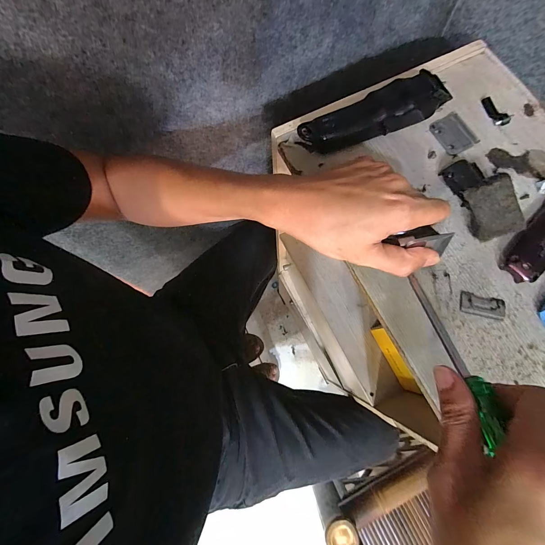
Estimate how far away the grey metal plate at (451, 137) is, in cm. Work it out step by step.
Opposite edges: (441, 118), (466, 150)
Actual size ≈ 4.8 cm
Apparent size = √((466 - 441)² + (150 - 118)²) = 41 px
Focal length ≈ 290 px
Distance = focal length · actual size / apparent size = 290 · 4.8 / 41 = 34.0 cm
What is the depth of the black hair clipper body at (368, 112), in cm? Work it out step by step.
Opposite edges: (307, 149), (443, 83)
Actual size ≈ 17.0 cm
Apparent size = √((443 - 307)² + (149 - 83)²) = 151 px
Distance = focal length · actual size / apparent size = 290 · 17.0 / 151 = 32.6 cm
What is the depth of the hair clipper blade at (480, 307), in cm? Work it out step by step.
Opposite edges: (459, 300), (505, 311)
Actual size ≈ 4.7 cm
Apparent size = √((505 - 459)² + (311 - 300)²) = 47 px
Distance = focal length · actual size / apparent size = 290 · 4.7 / 47 = 29.0 cm
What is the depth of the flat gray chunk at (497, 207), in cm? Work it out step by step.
Opposite edges: (486, 179), (505, 235)
Actual size ≈ 6.0 cm
Apparent size = √((505 - 486)² + (235 - 179)²) = 59 px
Distance = focal length · actual size / apparent size = 290 · 6.0 / 59 = 29.5 cm
